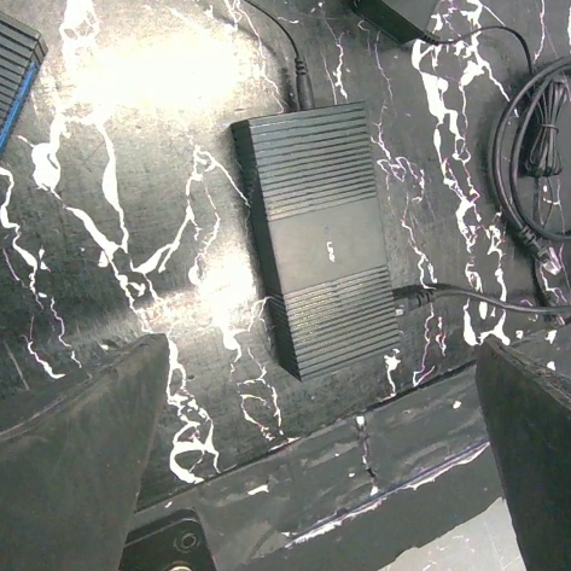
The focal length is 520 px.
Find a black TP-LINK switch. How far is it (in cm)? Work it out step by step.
Location: (304, 149)
Endpoints: (297, 113), (346, 364)
Apparent span = sqrt((346 - 297)^2 + (364 - 113)^2) = 256 px
Actual span: about 13.7 cm
Depth = focal length * actual span / apparent span = 520 * 13.7 / 256 = 27.8 cm
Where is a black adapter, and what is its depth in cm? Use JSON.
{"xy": [407, 24], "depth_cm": 28.0}
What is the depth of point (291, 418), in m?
0.316
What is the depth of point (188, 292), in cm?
27.7
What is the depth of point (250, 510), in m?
0.318
